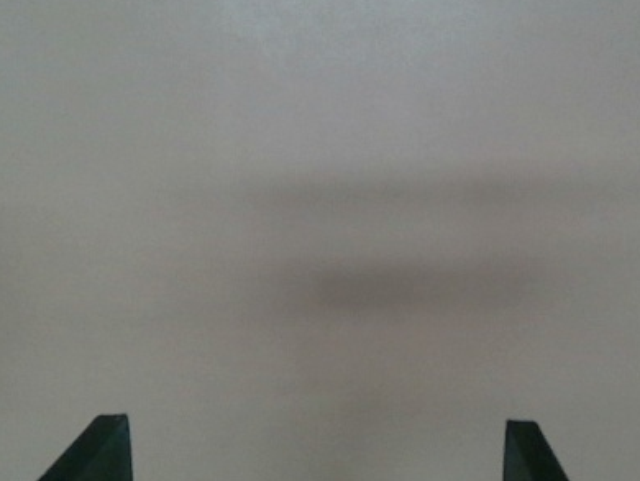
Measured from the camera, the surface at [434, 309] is 0.580 m away.
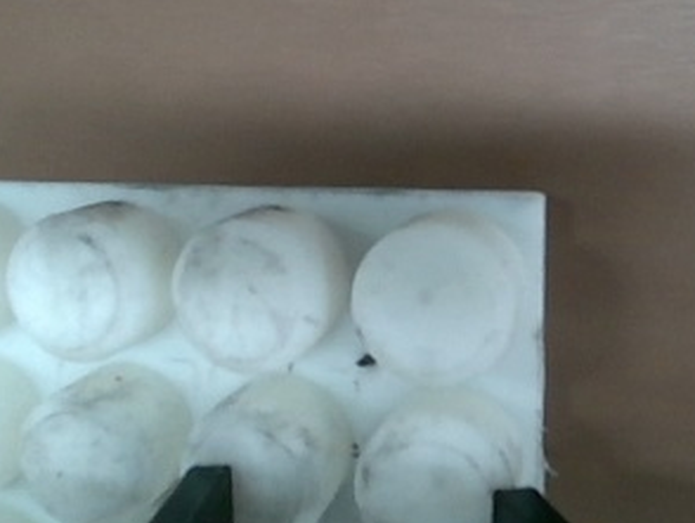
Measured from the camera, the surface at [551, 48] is 0.153 m away.
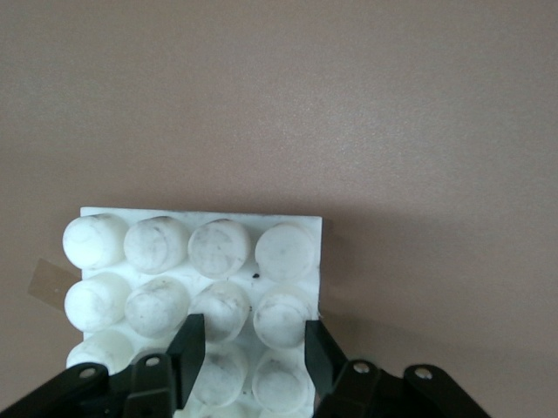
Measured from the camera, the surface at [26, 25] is 0.178 m away.
